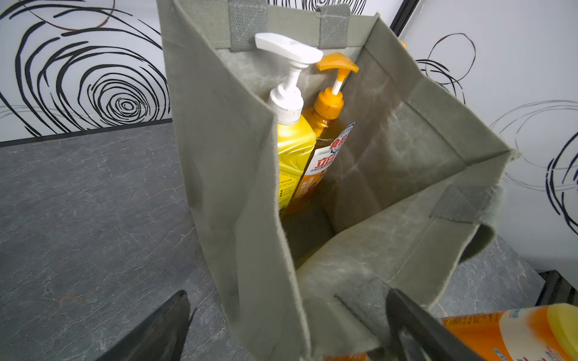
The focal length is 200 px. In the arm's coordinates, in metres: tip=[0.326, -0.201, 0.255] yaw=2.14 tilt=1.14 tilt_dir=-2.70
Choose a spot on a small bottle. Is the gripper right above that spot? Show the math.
Small bottle: at (322, 115)
Going straight down, the gripper lands at: (242, 331)
Offset right in the image: about 0.059 m
Offset up in the image: about 0.207 m
Image right, in the arm's axes = (cos(yaw), sin(yaw)) = (cos(2.14), sin(2.14)) = (-0.539, 0.842)
Image up, in the arm's axes = (-sin(yaw), cos(yaw)) = (-0.842, -0.539)
Move = offset right * image right + offset up * image up = 0.059 * (-0.539, 0.842) + 0.207 * (-0.842, -0.539) = (-0.206, -0.062) m
New position = tip + move = (0.326, -0.201) + (-0.206, -0.062) = (0.120, -0.263) m
Distance to move = sqrt((-0.206)^2 + (-0.062)^2) = 0.215 m
Lined up (within 0.02 m)? 0.215 >= 0.02, so no
